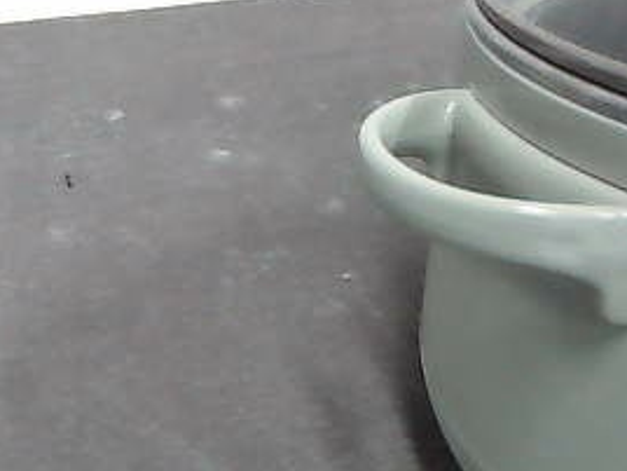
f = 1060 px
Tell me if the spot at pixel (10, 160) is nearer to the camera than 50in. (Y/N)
Y
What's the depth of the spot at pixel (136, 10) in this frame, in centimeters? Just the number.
75.4
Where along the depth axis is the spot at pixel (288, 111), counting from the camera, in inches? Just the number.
22.9
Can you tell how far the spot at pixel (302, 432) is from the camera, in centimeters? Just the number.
33.9
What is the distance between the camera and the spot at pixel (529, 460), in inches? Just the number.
9.9
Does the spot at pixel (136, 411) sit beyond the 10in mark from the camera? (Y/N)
Y
